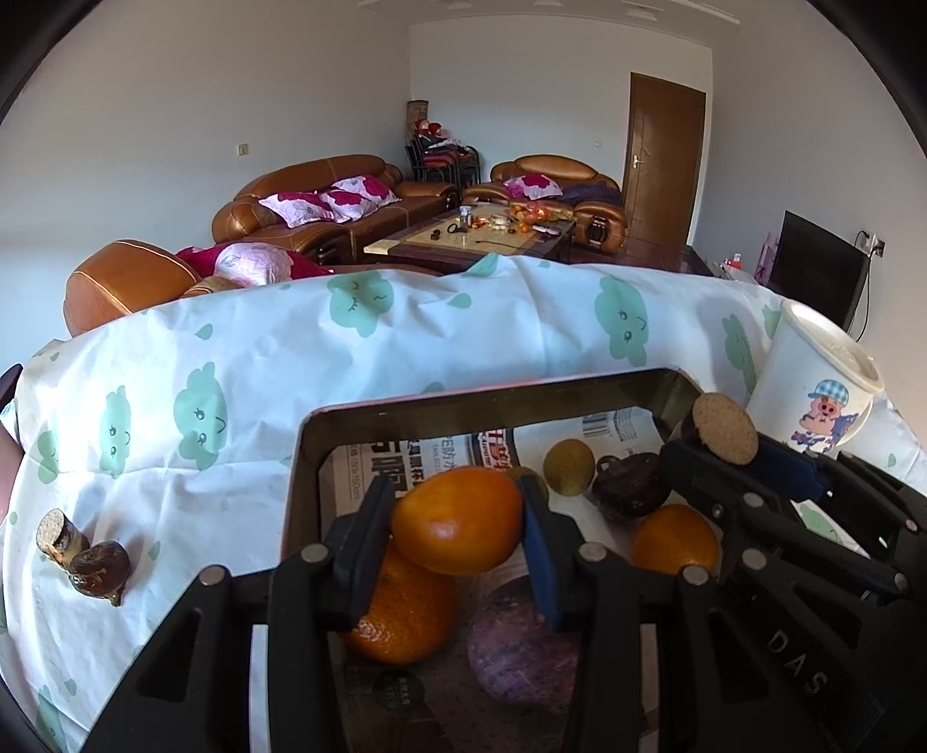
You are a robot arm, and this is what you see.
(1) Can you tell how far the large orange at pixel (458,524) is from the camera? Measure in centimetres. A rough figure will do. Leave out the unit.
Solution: 9
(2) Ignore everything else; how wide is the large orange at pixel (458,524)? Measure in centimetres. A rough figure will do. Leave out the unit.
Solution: 4
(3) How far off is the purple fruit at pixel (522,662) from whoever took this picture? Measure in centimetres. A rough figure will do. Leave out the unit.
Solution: 7
